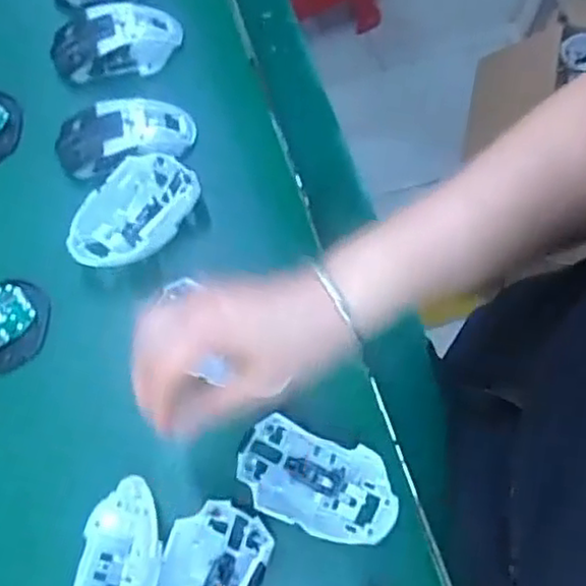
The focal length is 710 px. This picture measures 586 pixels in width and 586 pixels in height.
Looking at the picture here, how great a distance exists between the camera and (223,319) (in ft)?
1.151

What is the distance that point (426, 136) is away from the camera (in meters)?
1.803

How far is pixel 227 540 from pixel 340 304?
225 mm

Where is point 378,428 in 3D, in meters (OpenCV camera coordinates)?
(0.066, 0.105, 0.547)

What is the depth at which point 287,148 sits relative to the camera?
63.0cm

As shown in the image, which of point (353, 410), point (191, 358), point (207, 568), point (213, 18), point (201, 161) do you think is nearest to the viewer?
point (191, 358)

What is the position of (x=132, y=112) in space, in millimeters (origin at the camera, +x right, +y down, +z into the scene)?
(-134, -151, 604)

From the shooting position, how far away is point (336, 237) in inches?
23.83

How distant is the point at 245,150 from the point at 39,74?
203 millimetres

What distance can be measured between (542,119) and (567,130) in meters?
0.017

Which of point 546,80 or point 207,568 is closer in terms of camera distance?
point 207,568

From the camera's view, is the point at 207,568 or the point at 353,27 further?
the point at 353,27

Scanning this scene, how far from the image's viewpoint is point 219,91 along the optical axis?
2.208 feet

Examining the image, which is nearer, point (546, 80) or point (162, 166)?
point (162, 166)

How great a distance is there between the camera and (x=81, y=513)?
22.66 inches

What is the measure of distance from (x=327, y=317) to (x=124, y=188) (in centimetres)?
29.0

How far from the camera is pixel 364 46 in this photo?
1680 millimetres

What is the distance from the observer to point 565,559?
0.311 meters

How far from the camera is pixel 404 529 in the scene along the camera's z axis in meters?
0.517

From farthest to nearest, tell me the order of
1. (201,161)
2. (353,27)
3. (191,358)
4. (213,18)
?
(353,27) → (213,18) → (201,161) → (191,358)

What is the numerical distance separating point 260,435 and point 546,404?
218 millimetres

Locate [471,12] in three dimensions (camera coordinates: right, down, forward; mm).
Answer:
(418, -655, 1713)

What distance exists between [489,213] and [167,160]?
1.018 ft
